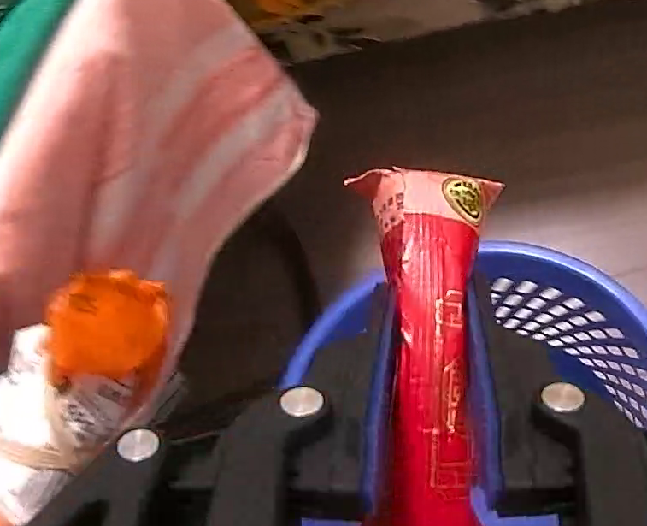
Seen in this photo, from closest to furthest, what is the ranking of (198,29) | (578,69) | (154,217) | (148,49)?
(148,49) < (154,217) < (198,29) < (578,69)

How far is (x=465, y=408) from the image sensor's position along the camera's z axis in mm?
98

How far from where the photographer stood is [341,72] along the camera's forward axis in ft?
2.572

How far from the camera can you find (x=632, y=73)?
582mm

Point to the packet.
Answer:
(85, 362)

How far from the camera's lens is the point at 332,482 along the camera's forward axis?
0.071 metres

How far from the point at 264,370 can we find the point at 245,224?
0.693ft

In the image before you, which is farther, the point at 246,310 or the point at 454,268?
the point at 246,310

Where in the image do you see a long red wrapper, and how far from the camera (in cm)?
(430, 421), 9.6 cm

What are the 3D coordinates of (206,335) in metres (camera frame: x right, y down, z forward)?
(-0.158, 0.100, 0.694)

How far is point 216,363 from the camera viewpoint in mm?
671

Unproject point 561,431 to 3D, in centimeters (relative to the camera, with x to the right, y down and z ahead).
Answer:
(3.4, 2.7, 7.1)

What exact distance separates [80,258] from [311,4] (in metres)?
0.312

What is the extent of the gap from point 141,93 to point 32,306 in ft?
0.435

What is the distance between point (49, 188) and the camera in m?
0.211

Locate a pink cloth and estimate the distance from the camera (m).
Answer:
[125,123], 0.256 m

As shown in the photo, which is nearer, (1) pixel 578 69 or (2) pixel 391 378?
(2) pixel 391 378

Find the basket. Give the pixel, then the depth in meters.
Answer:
[588,318], 0.325 meters

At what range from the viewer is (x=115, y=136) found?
25.1 centimetres

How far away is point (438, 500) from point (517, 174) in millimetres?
577

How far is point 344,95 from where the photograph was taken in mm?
764
